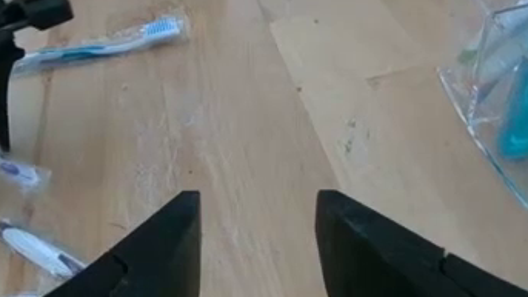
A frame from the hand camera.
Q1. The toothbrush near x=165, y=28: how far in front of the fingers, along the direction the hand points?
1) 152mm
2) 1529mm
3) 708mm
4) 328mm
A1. 4

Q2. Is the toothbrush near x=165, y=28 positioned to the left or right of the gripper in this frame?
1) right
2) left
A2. 2

